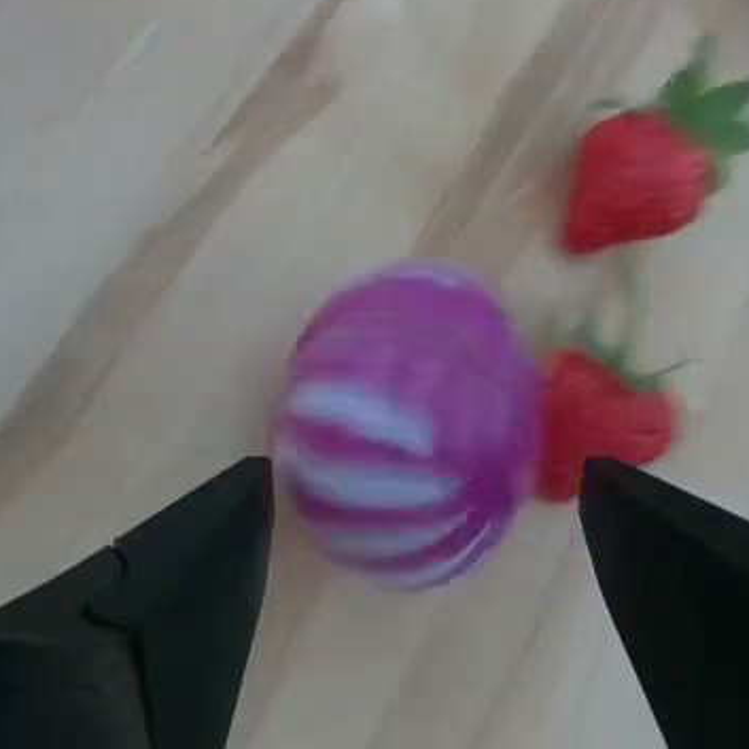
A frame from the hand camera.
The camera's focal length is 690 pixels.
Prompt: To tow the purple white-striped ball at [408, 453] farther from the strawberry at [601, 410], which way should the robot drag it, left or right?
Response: left

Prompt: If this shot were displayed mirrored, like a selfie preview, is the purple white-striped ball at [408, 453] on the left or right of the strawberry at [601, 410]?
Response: right

